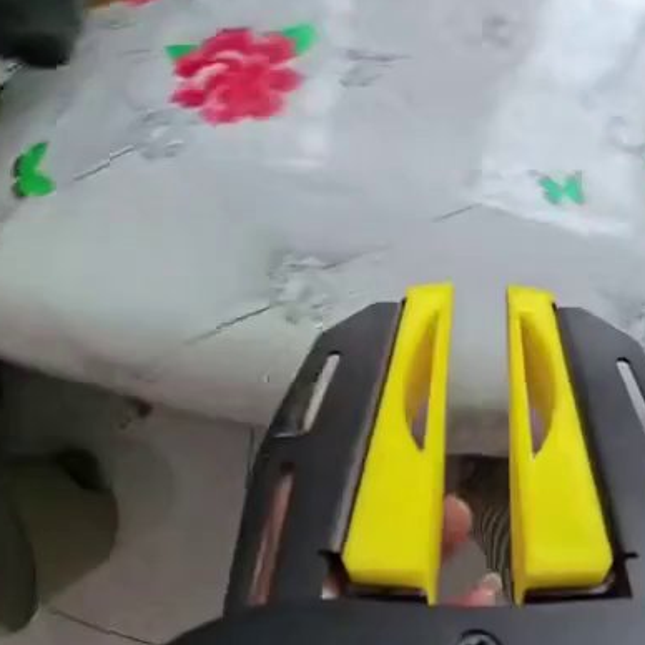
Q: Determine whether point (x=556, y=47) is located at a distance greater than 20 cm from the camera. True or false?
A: true
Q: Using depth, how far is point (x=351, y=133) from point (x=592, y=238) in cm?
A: 24.7 cm
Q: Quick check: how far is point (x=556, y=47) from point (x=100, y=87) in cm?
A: 49.9 cm
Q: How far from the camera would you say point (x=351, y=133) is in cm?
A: 40.7 cm
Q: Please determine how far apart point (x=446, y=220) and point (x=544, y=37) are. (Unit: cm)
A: 28.4 cm
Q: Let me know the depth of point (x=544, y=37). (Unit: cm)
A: 43.3 cm
